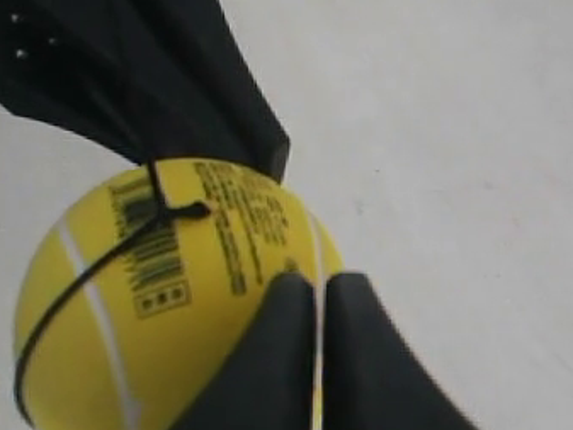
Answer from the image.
Question: Compared with the ball located at (113, 322), is the spot at (402, 247) farther from the camera? Yes or no?
Answer: yes

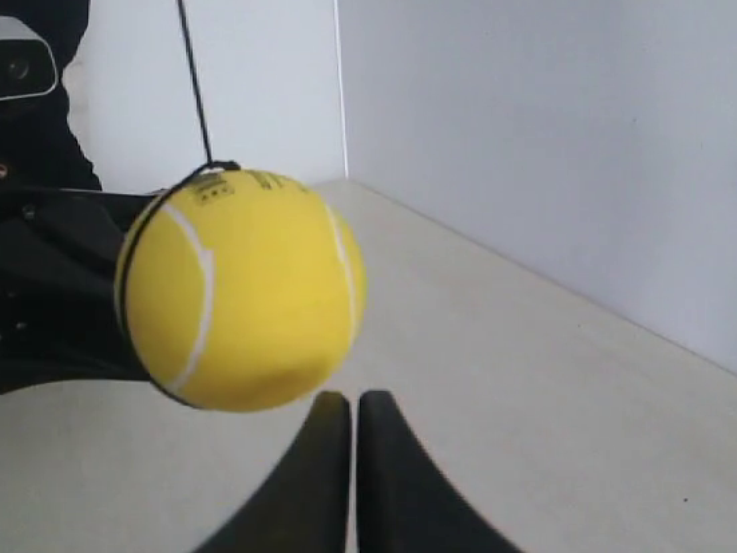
Question: Compared with the spot at (665, 70), is the spot at (234, 91) farther from the camera? Yes or no?
Answer: yes

